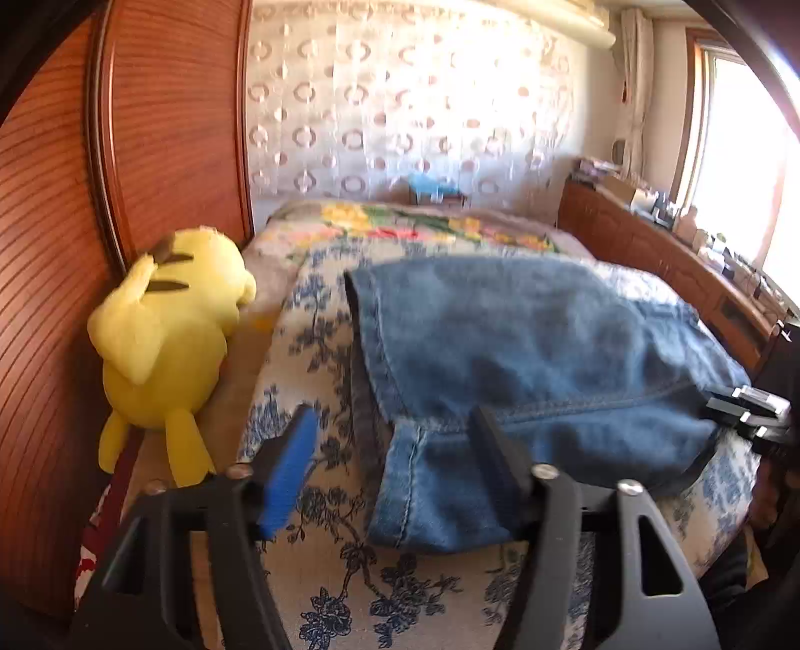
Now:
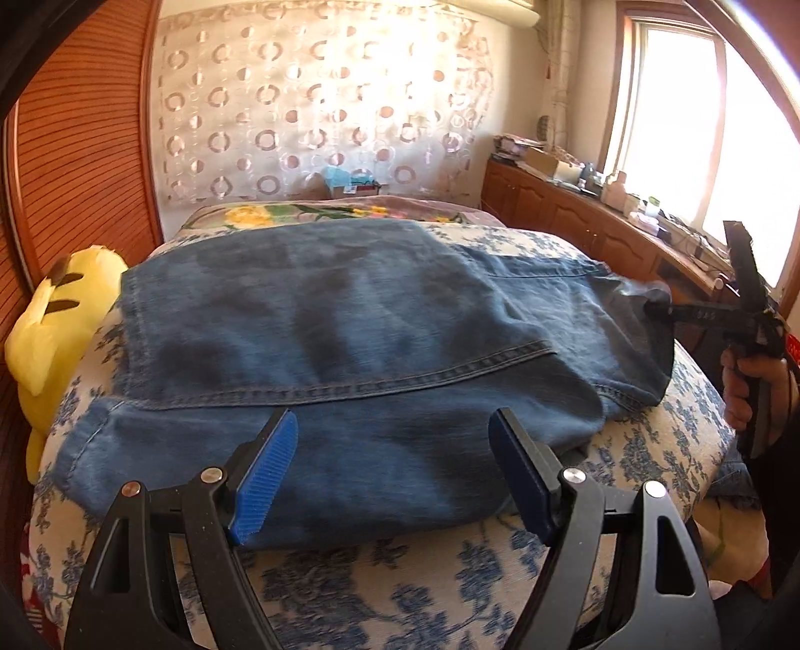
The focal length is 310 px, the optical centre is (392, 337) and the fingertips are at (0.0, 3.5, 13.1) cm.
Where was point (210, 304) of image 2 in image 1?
[452, 319]
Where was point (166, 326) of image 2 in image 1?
[408, 334]
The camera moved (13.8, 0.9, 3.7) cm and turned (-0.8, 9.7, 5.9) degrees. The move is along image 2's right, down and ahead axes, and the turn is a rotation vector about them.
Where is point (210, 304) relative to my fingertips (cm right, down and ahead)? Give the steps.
In image 1: (452, 319)
Lens distortion: too large to triangulate
Estimated depth ≈ 18.4 cm
Right of the camera ≈ -12.4 cm
Down from the camera ≈ -2.2 cm
Offset = (right, down, depth) - fingertips = (-12.4, -2.2, 18.4) - (0.0, 3.5, 13.1) = (-12.4, -5.7, 5.3) cm
Between the fingers? no
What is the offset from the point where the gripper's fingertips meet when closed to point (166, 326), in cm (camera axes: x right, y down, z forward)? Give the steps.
In image 1: (408, 334)
Lens distortion: too large to triangulate
Estimated depth ≈ 16.9 cm
Right of the camera ≈ -15.3 cm
Down from the camera ≈ -0.7 cm
Offset = (right, down, depth) - fingertips = (-15.3, -0.7, 16.9) - (0.0, 3.5, 13.1) = (-15.3, -4.2, 3.8) cm
Between the fingers? no
